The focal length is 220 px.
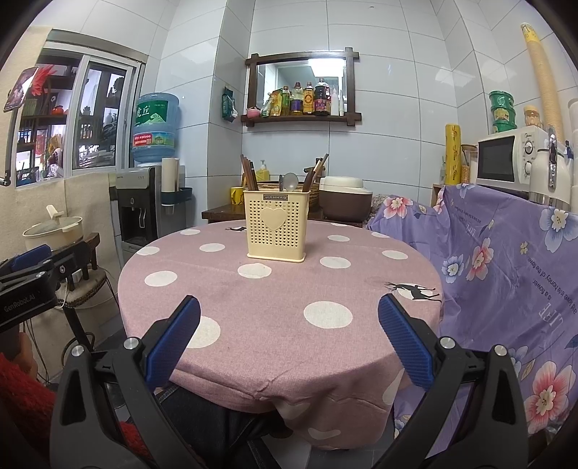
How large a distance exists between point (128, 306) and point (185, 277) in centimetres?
13.9

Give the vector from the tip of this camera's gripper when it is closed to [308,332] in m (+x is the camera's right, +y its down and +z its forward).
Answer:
(0.025, 0.093, 0.139)

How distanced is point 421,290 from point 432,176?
1.169 m

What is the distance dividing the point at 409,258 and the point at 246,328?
0.458m

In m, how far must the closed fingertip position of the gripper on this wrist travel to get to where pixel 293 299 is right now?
0.229

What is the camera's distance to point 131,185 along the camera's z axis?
0.918 meters

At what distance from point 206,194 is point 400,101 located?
133.0 cm

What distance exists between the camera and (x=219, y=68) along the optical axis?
3.258ft

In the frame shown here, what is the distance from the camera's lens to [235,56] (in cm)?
112.0

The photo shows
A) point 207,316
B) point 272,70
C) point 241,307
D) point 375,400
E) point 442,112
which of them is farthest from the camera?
point 272,70

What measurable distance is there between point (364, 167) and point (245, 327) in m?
1.269

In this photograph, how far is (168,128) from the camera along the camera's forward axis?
3.188 feet

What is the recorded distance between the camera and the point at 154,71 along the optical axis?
39.45 inches

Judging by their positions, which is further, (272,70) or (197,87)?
(272,70)

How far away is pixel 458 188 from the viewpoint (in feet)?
2.774

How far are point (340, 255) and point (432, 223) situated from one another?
59.2 centimetres

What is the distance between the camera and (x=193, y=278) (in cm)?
40.1

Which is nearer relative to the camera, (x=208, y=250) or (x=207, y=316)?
(x=207, y=316)

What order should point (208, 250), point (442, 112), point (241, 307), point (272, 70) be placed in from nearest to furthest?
point (241, 307) → point (208, 250) → point (442, 112) → point (272, 70)

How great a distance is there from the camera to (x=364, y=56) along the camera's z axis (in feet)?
3.522

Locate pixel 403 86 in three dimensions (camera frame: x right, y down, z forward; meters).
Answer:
(0.749, -0.960, 1.070)

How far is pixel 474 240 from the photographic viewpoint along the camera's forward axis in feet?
2.135

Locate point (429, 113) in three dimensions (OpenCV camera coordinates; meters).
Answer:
(0.915, -0.778, 1.073)

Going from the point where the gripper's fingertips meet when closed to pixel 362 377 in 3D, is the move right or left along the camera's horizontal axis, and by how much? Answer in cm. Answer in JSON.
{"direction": "right", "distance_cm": 8.2}

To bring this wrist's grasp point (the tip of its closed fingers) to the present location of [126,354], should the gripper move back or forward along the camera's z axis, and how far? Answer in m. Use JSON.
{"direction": "back", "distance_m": 0.076}

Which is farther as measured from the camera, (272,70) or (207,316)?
(272,70)

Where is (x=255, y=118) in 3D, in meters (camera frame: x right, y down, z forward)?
(-0.216, -0.745, 1.292)
